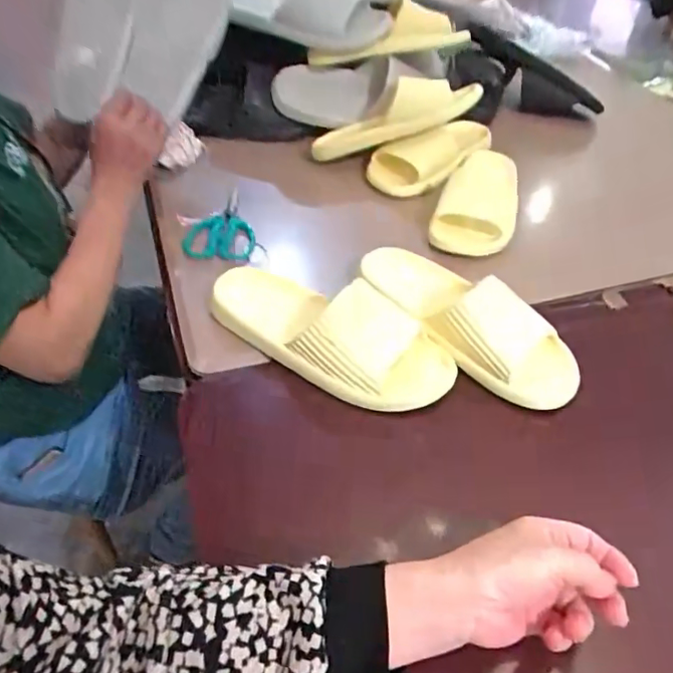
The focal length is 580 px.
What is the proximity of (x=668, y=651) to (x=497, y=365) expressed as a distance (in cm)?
27.4

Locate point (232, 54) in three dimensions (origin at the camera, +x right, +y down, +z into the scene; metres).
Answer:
(-0.149, -0.403, 0.826)

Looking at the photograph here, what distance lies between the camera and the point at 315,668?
13.04 inches

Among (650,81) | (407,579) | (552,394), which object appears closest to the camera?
(407,579)

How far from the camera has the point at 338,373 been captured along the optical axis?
544 millimetres

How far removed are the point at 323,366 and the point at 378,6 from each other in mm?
642

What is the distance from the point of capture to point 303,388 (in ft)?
1.844

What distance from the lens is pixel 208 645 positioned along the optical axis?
0.342 m

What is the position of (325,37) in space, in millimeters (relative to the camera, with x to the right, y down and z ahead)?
(-15, -418, 807)

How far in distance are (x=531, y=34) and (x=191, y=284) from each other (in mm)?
987

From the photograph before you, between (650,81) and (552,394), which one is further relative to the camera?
(650,81)

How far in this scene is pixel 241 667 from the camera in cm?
33.9

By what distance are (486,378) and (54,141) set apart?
26.00 inches

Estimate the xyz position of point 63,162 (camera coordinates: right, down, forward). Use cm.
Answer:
(-38.1, -24.3, 80.5)

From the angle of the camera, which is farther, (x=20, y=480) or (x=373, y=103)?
(x=373, y=103)

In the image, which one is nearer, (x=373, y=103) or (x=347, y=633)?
(x=347, y=633)

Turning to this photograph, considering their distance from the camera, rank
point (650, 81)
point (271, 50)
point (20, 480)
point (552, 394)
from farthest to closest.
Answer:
point (650, 81), point (271, 50), point (20, 480), point (552, 394)

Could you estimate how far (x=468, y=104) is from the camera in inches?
31.93

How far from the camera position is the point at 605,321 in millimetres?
657

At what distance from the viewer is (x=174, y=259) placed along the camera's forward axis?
68.9 cm

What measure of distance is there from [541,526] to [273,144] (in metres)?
0.700

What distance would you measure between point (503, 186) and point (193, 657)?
672mm

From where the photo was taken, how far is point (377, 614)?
1.236 ft
